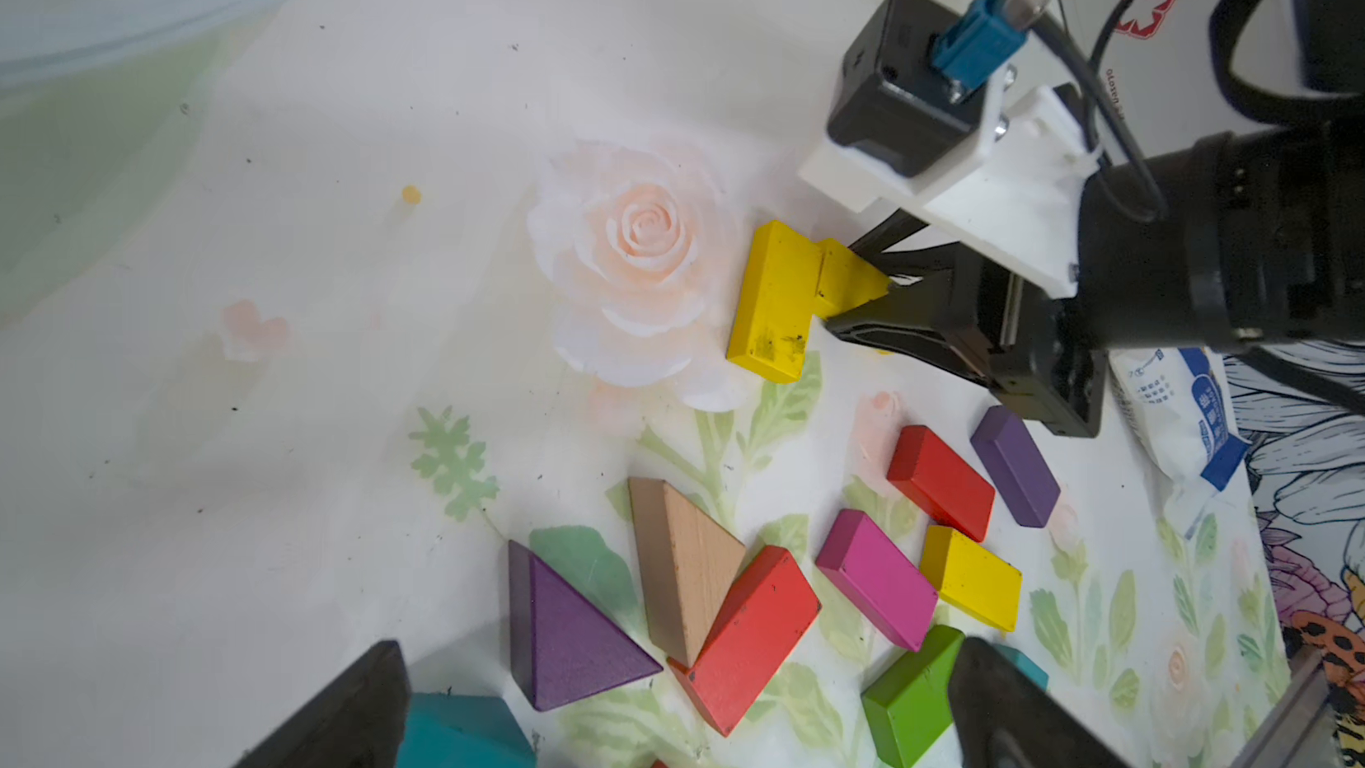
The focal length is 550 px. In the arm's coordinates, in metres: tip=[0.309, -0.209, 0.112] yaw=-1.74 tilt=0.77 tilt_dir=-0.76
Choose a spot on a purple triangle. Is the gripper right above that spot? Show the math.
Purple triangle: pixel (574, 653)
Going straight down, the gripper lands at: (560, 580)
Error right in the image ≈ 0.004 m
Error up in the image ≈ -0.020 m
Image right, in the arm's axes = (cos(yaw), sin(yaw)) = (cos(-1.74), sin(-1.74)) = (-0.168, -0.986)
Image up, in the arm's axes = (-sin(yaw), cos(yaw)) = (0.986, -0.168)
Move = error right × image right + error up × image up = 0.004 × (-0.168, -0.986) + (-0.020) × (0.986, -0.168) = (-0.020, -0.001) m
Target = tip + move = (0.309, -0.209) + (-0.020, -0.001) = (0.289, -0.210) m
Distance to move = √((-0.020)² + (-0.001)²) = 0.02002 m
Lined up (within 0.02 m)? 0.02002 ≥ 0.02, so no
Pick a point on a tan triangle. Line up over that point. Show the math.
Tan triangle: pixel (689, 553)
Going straight down, the gripper lands at: (560, 580)
Error right in the image ≈ 0.044 m
Error up in the image ≈ 0.002 m
Image right, in the arm's axes = (cos(yaw), sin(yaw)) = (cos(-1.74), sin(-1.74)) = (-0.168, -0.986)
Image up, in the arm's axes = (-sin(yaw), cos(yaw)) = (0.986, -0.168)
Move = error right × image right + error up × image up = 0.044 × (-0.168, -0.986) + 0.002 × (0.986, -0.168) = (-0.005, -0.044) m
Target = tip + move = (0.309, -0.209) + (-0.005, -0.044) = (0.304, -0.253) m
Distance to move = √((-0.005)² + (-0.044)²) = 0.044 m
Lined up already (within 0.02 m)? 0.044 ≥ 0.02, so no
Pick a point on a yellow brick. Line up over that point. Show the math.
Yellow brick: pixel (975, 580)
Going straight down, the gripper lands at: (560, 580)
Error right in the image ≈ 0.217 m
Error up in the image ≈ -0.027 m
Image right, in the arm's axes = (cos(yaw), sin(yaw)) = (cos(-1.74), sin(-1.74)) = (-0.168, -0.986)
Image up, in the arm's axes = (-sin(yaw), cos(yaw)) = (0.986, -0.168)
Move = error right × image right + error up × image up = 0.217 × (-0.168, -0.986) + (-0.027) × (0.986, -0.168) = (-0.063, -0.209) m
Target = tip + move = (0.309, -0.209) + (-0.063, -0.209) = (0.246, -0.418) m
Distance to move = √((-0.063)² + (-0.209)²) = 0.218 m
Lined up already (within 0.02 m)? 0.218 ≥ 0.02, so no
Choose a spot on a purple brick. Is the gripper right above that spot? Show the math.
Purple brick: pixel (1002, 440)
Going straight down, the gripper lands at: (560, 580)
Error right in the image ≈ 0.251 m
Error up in the image ≈ 0.039 m
Image right, in the arm's axes = (cos(yaw), sin(yaw)) = (cos(-1.74), sin(-1.74)) = (-0.168, -0.986)
Image up, in the arm's axes = (-sin(yaw), cos(yaw)) = (0.986, -0.168)
Move = error right × image right + error up × image up = 0.251 × (-0.168, -0.986) + 0.039 × (0.986, -0.168) = (-0.004, -0.254) m
Target = tip + move = (0.309, -0.209) + (-0.004, -0.254) = (0.305, -0.463) m
Distance to move = √((-0.004)² + (-0.254)²) = 0.254 m
Lined up (within 0.02 m)? 0.254 ≥ 0.02, so no
